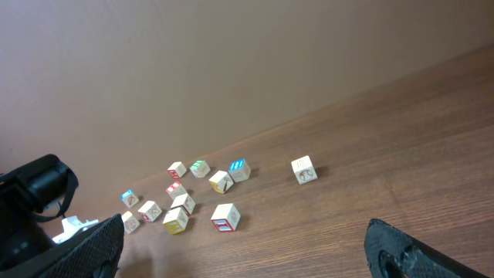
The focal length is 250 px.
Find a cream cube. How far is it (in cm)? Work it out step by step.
Position in the image: (225, 218)
Edges: (219, 231), (232, 205)
Apparent size = √((232 - 219)² + (231 - 205)²) = 29 px
Real size ≈ 4.5 cm
Depth = focal length × real size / apparent size = 250 × 4.5 / 29 = 38.8 cm
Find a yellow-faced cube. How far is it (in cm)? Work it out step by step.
Position in the image: (175, 220)
Edges: (164, 226), (187, 215)
Apparent size = √((187 - 164)² + (226 - 215)²) = 25 px
Real size ≈ 4.2 cm
Depth = focal length × real size / apparent size = 250 × 4.2 / 25 = 42.0 cm
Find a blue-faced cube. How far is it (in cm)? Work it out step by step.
Position in the image: (239, 170)
Edges: (234, 161), (244, 180)
Apparent size = √((244 - 234)² + (180 - 161)²) = 21 px
Real size ≈ 4.0 cm
Depth = focal length × real size / apparent size = 250 × 4.0 / 21 = 47.6 cm
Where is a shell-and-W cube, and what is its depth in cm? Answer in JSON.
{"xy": [199, 168], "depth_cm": 56.9}
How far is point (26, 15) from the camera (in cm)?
57.5
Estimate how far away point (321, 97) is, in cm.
59.2
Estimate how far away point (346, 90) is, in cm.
57.9
